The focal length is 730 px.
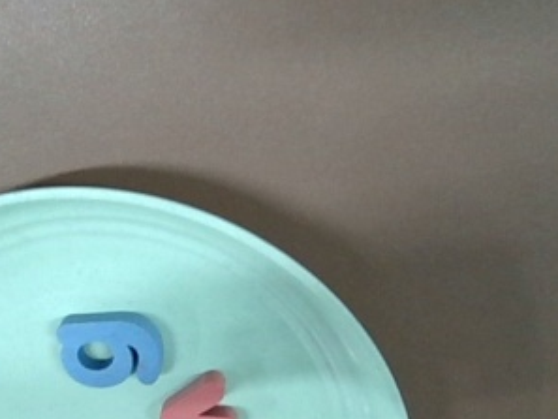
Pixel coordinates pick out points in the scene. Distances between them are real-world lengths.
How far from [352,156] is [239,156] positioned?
0.033m

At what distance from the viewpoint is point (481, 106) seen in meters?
0.217

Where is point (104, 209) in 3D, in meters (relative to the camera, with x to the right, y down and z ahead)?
(-0.051, 0.000, 0.209)

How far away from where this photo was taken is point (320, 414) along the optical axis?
23.5 cm

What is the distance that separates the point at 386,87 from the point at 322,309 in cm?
6.4

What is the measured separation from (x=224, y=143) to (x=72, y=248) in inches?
2.21

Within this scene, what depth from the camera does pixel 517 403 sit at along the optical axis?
0.243 metres

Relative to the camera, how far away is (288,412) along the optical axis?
236 mm

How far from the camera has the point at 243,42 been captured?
0.211 metres

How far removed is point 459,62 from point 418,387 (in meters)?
0.101

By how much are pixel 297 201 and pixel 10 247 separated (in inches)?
3.50

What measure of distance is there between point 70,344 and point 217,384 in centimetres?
4.9

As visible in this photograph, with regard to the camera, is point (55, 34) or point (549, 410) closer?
point (55, 34)

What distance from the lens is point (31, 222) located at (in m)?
0.212

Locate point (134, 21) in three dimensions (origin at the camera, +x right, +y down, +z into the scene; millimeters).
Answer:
(-41, -52, 209)

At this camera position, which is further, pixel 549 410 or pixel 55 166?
pixel 549 410

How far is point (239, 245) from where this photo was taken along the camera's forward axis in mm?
205

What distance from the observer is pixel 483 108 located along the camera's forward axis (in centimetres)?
21.7

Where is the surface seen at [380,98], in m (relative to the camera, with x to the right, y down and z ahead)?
(0.027, -0.030, 0.216)

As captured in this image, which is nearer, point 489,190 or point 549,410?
point 489,190

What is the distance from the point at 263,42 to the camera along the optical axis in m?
0.211
